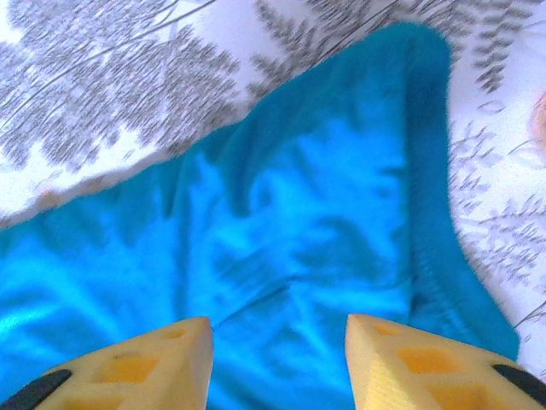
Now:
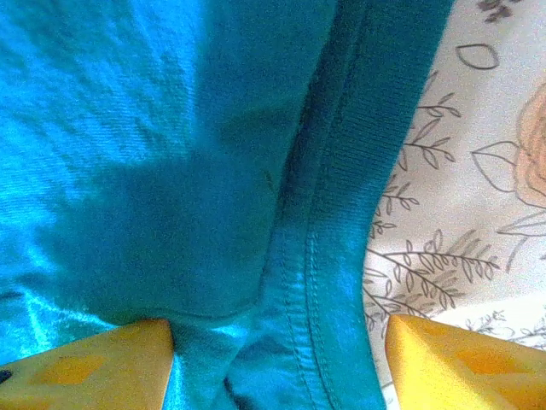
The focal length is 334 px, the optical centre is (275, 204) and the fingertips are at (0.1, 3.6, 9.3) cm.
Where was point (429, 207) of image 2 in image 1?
[498, 187]
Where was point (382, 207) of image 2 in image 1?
[468, 194]
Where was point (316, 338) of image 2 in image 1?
[444, 286]
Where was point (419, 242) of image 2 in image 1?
[500, 209]
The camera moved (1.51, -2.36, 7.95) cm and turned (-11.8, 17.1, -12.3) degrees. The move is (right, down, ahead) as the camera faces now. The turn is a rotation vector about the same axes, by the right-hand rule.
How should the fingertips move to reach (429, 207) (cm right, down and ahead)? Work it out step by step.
Same point in image 1: (498, 187)
Lens distortion: small
Corrected for the turn = (498, 187) rotated by (11.8, -17.1, 12.3) degrees = (383, 157)
Disparity in y = 157 - 207 = -50 px
Pixels from centre = 157 - 204 = -47 px
Depth = (focal length * move down - pixels from centre * move ahead) / disparity = (334 * (-2.36) - (-47) * 7.95) / (-50) = (-788.24 - (-373.65)) / (-50) = -414.59 / (-50) = 8.3 cm
Right of the camera = (x - centre x) * depth / focal length = (429 - 275) * 8.3 / 334 = 3.8 cm
Down from the camera = (y - centre y) * depth / focal length = (207 - 204) * 8.3 / 334 = 0.1 cm
From the fingertips = (right, down, depth) - fingertips = (3.8, 0.1, 8.3) - (0.1, 3.6, 9.3) = (3.7, -3.5, -1.0) cm
Between the fingers? no
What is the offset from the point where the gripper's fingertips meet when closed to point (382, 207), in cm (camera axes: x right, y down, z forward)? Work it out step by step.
Same point in image 1: (468, 194)
Lens distortion: small
Corrected for the turn = (468, 194) rotated by (11.8, -17.1, 12.3) degrees = (359, 157)
Disparity in y = 157 - 207 = -50 px
Pixels from centre = 157 - 204 = -47 px
Depth = (focal length * move down - pixels from centre * move ahead) / disparity = (334 * (-2.36) - (-47) * 7.95) / (-50) = (-788.24 - (-373.65)) / (-50) = -414.59 / (-50) = 8.3 cm
Right of the camera = (x - centre x) * depth / focal length = (382 - 275) * 8.3 / 334 = 2.7 cm
Down from the camera = (y - centre y) * depth / focal length = (207 - 204) * 8.3 / 334 = 0.1 cm
From the fingertips = (right, down, depth) - fingertips = (2.7, 0.1, 8.3) - (0.1, 3.6, 9.3) = (2.6, -3.5, -1.0) cm
Between the fingers? no
